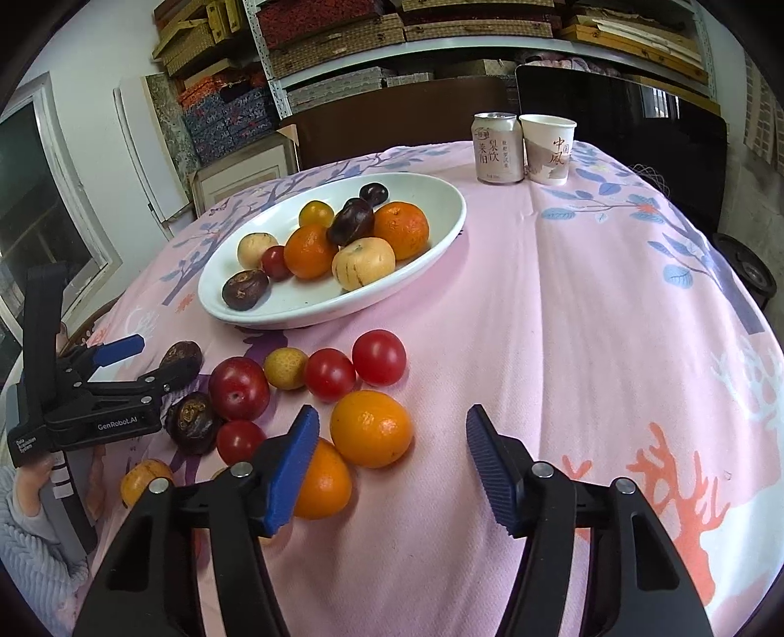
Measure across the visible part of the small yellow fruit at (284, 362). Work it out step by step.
True span ~ 2.4 cm
Opposite edges: (281, 389), (287, 347)
Span in the image = sqrt((287 - 281)**2 + (389 - 347)**2) = 42 px
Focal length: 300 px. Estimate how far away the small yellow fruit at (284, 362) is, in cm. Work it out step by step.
Depth = focal length * true span / span in the image = 300 * 2.4 / 42 = 17.1 cm
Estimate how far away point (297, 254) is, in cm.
21.9
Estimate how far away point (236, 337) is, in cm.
22.6
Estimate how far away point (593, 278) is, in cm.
17.9
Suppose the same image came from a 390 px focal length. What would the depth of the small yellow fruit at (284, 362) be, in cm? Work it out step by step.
Depth = focal length * true span / span in the image = 390 * 2.4 / 42 = 22.3 cm
